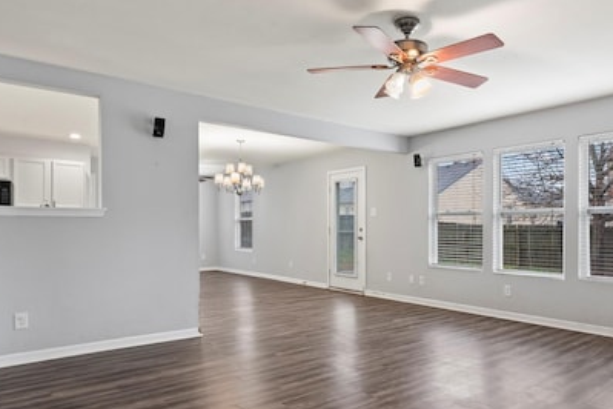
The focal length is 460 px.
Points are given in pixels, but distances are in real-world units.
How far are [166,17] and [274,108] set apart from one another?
220cm

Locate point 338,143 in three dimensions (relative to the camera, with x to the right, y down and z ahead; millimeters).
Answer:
(457, -795, 6098)

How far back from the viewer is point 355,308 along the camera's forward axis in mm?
6287

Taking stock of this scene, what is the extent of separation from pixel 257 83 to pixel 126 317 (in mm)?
2501

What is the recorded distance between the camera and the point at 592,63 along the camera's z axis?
356 centimetres

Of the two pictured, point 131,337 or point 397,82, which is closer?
point 397,82

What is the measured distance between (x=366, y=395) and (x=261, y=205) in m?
7.61

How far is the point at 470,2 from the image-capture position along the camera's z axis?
2703 millimetres

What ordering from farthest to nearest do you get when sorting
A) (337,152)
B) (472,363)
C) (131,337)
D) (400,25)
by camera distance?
(337,152) > (131,337) > (472,363) > (400,25)

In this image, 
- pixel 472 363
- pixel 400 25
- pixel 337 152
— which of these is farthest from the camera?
pixel 337 152

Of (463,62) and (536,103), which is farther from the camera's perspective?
(536,103)

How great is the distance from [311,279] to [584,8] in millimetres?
6882

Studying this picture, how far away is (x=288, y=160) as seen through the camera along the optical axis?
9514 mm

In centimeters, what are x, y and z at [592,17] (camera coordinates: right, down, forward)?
(184, -121, 279)

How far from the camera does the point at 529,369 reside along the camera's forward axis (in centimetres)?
334

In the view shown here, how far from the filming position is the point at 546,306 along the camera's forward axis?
4.89 m

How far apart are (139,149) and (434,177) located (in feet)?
12.7

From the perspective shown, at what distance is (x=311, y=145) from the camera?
25.5 feet

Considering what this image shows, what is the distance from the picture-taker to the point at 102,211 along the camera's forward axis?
4.39m

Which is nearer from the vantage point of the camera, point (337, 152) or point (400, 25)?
point (400, 25)

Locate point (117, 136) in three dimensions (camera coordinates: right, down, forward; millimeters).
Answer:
(-1691, -615, 4533)

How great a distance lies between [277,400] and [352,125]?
396 centimetres

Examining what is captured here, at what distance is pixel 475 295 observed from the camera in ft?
18.7
